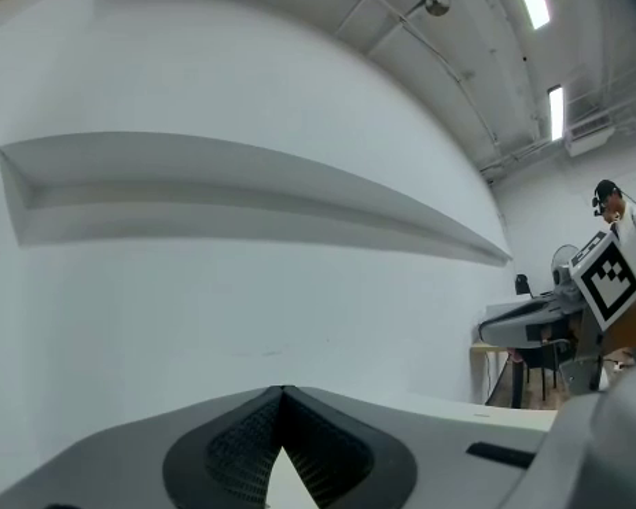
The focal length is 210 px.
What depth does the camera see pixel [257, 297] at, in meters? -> Estimated at 0.476 meters.
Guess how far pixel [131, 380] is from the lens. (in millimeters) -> Approximately 257 millimeters.
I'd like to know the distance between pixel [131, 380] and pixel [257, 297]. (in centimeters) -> 33.8 centimeters or so.
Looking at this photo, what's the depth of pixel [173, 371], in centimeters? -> 31.4 centimeters, roughly.
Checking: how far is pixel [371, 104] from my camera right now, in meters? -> The camera is 0.928 meters from pixel [371, 104].
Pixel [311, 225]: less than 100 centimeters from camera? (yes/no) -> Yes.
